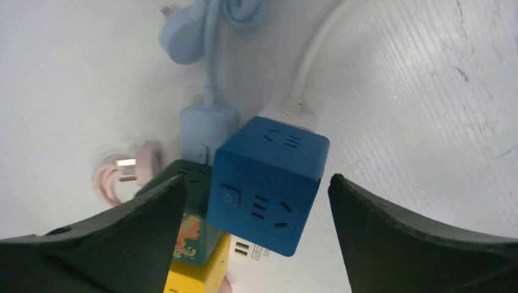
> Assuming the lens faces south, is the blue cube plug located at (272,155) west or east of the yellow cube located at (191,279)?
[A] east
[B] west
B
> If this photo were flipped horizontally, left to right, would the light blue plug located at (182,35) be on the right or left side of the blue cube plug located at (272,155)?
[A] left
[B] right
B
